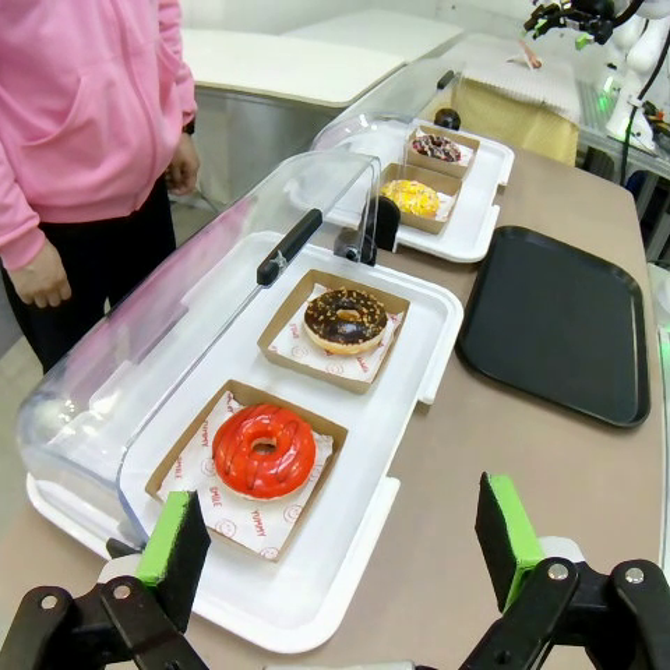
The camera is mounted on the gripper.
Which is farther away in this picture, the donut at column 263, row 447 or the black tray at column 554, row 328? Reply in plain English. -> The black tray, I'd say.
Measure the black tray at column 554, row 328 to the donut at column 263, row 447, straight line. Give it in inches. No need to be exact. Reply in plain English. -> Just about 17 inches.
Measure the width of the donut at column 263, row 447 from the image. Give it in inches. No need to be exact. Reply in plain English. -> 4 inches, roughly.
